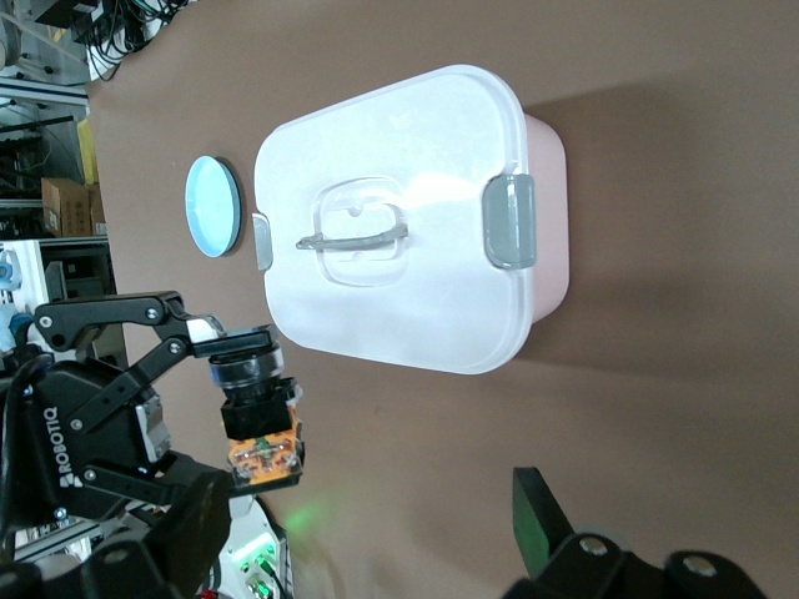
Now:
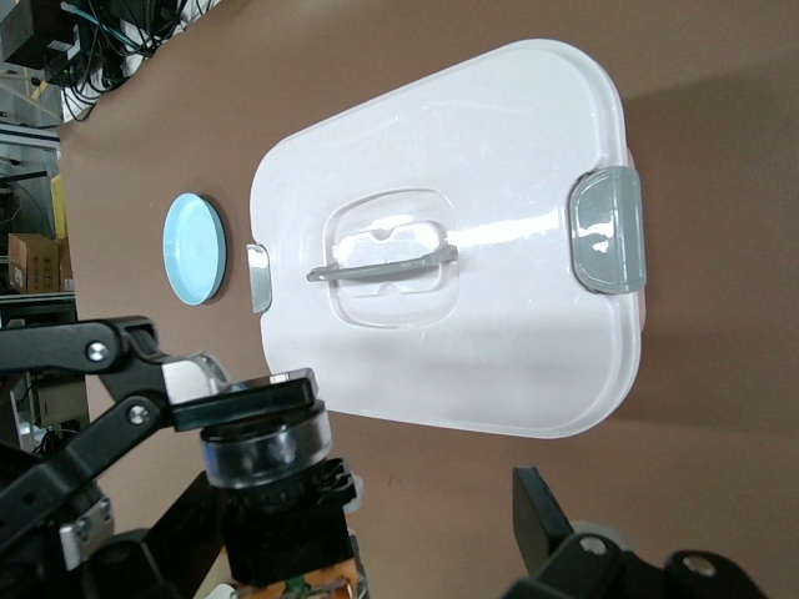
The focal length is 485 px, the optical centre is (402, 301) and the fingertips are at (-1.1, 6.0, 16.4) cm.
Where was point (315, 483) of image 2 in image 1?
[271, 388]
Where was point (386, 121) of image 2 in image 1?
[357, 121]
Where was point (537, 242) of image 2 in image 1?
[461, 227]
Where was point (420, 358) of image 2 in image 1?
[381, 311]
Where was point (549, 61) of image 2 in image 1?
[471, 85]
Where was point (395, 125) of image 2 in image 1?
[363, 124]
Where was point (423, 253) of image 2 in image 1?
[382, 231]
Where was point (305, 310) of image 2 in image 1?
[298, 269]
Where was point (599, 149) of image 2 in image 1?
[505, 157]
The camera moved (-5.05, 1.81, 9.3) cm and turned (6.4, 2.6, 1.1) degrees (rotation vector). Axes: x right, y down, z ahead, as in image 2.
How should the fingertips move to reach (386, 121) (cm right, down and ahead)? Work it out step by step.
Match in image 1: (357, 121)
Lens distortion: small
Corrected for the turn = (357, 121) rotated by (-6.4, -2.6, -1.1) degrees = (334, 181)
Disparity in y = 181 - 121 = 60 px
Pixels from centre = 181 - 301 = -120 px
Depth = (focal length × move down - pixels from centre × move ahead) / disparity = (485 × 1.81 - (-120) × 9.3) / 60 = (877.85 - (-1116)) / 60 = 1993.85 / 60 = 33.2 cm
Right of the camera = (x - centre x) × depth / focal length = (386 - 402) × 33.2 / 485 = -1.1 cm
Down from the camera = (y - centre y) × depth / focal length = (121 - 301) × 33.2 / 485 = -12.3 cm
From the fingertips = (right, down, depth) - fingertips = (-1.1, -12.3, 33.2) - (-1.1, 6.0, 16.4) = (0.0, -18.3, 16.8) cm
Between the fingers? no
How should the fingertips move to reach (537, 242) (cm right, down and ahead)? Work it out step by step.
Match in image 1: (461, 227)
Lens distortion: small
Corrected for the turn = (461, 227) rotated by (-6.4, -2.6, -1.1) degrees = (437, 281)
Disparity in x = 437 - 537 = -100 px
Pixels from centre = 437 - 402 = 35 px
Depth = (focal length × move right - pixels from centre × move ahead) / disparity = (485 × (-5.05) - 35 × 9.3) / (-100) = (-2449.25 - 325.5) / (-100) = -2774.75 / (-100) = 27.7 cm
Right of the camera = (x - centre x) × depth / focal length = (537 - 402) × 27.7 / 485 = 7.7 cm
Down from the camera = (y - centre y) × depth / focal length = (242 - 301) × 27.7 / 485 = -3.4 cm
From the fingertips = (right, down, depth) - fingertips = (7.7, -3.4, 27.7) - (-1.1, 6.0, 16.4) = (8.8, -9.4, 11.3) cm
Between the fingers? no
